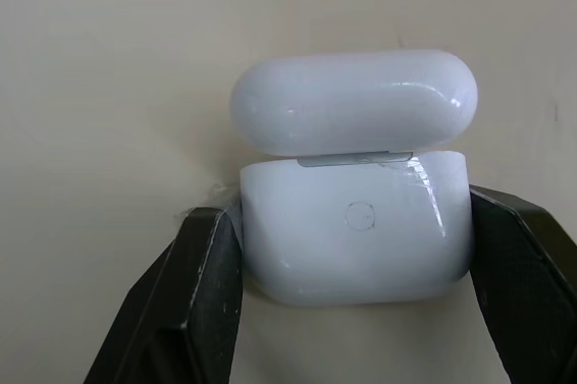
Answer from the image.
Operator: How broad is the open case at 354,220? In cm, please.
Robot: 5.0 centimetres.
